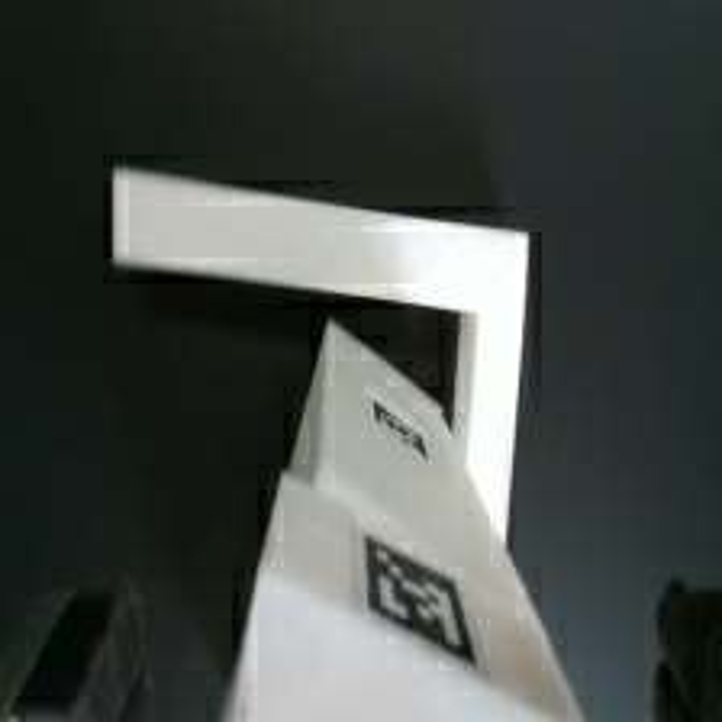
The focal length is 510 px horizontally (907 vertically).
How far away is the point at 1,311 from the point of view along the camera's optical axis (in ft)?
0.766

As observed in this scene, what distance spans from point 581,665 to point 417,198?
0.162 m

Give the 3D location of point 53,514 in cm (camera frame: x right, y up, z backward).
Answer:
(-14.9, -4.3, -24.3)

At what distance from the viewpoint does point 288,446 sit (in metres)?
0.247

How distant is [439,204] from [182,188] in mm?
114

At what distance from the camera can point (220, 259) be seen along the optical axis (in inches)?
8.12

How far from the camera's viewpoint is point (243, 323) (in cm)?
24.0

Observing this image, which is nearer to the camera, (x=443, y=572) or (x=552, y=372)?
(x=443, y=572)

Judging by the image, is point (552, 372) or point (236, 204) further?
point (552, 372)

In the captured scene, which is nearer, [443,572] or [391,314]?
[443,572]

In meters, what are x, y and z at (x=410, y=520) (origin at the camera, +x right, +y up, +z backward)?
(0.011, -0.022, -0.120)

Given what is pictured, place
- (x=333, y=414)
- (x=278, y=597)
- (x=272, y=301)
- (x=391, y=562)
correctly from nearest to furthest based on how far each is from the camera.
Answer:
(x=278, y=597) < (x=391, y=562) < (x=333, y=414) < (x=272, y=301)

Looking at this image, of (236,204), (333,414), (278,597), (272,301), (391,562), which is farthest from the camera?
(272,301)

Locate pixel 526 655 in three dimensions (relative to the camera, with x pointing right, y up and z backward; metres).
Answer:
(0.031, -0.032, -0.098)

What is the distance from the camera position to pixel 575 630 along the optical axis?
0.265 metres

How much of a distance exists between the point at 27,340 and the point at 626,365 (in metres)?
0.286

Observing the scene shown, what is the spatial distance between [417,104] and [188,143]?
0.344 ft

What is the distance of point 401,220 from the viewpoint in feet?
0.699

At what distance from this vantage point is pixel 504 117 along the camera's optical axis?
239 millimetres

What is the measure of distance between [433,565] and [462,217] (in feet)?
0.498

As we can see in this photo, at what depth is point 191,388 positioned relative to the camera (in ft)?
0.792

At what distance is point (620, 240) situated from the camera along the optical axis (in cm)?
24.8

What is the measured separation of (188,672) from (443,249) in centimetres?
17.1
